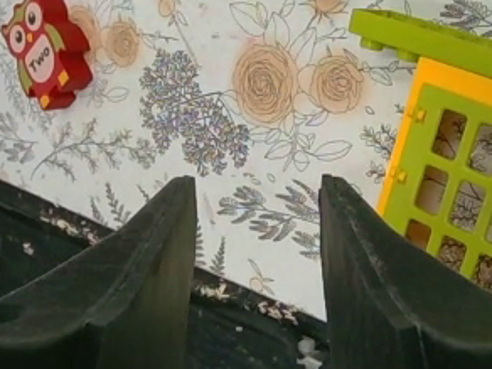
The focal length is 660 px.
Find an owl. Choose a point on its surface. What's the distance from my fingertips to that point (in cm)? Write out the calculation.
Where the fingertips would meet: pixel (257, 192), depth ≈ 14.9 cm
Owl: pixel (48, 44), depth ≈ 40.2 cm
Forward = object depth − fingertip depth = 40.2 − 14.9 = 25.3 cm
Right of the fingertips ≈ -13.0 cm
Down from the fingertips ≈ -5.7 cm
Straight-line distance = √(forward² + right² + down²) = √(25.3² + (-13.0)² + (-5.7)²) = 29.0 cm
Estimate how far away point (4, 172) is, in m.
0.479
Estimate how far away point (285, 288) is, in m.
0.329
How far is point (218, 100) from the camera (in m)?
0.345
